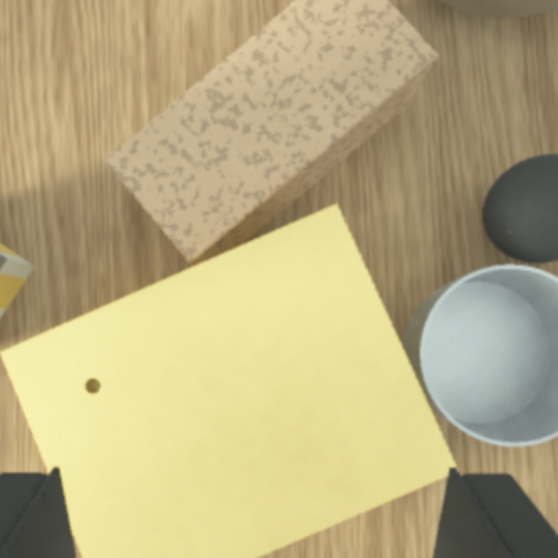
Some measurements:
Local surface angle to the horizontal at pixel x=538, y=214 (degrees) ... 38
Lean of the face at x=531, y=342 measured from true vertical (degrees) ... 90
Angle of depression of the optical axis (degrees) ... 83
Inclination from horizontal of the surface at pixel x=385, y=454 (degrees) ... 0
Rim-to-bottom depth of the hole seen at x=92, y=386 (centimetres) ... 0.7
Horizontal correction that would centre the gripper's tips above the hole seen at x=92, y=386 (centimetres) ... 5.5
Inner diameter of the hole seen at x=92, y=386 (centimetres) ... 0.5
